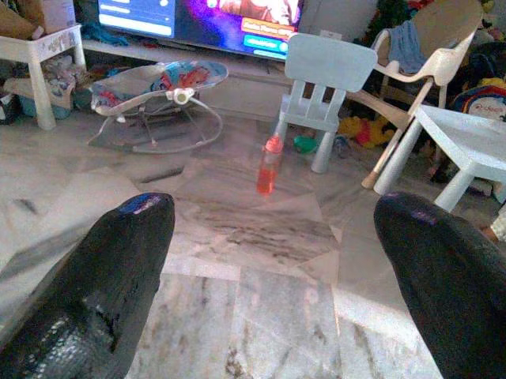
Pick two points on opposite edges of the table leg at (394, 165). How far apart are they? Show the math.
True size ~ 37.2 cm
Endpoints: (378, 193), (420, 124)
Size in the image = sqrt((420 - 378)**2 + (193 - 124)**2) = 81 px
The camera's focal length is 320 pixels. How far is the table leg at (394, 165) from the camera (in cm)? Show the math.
Depth = focal length * true size / size in the image = 320 * 37.2 / 81 = 147.0 cm
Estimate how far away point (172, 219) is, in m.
0.106
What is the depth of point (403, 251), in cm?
8.6
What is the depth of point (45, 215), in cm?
110.5
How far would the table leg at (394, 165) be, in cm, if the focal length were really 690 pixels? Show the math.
Depth = focal length * true size / size in the image = 690 * 37.2 / 81 = 316.9 cm
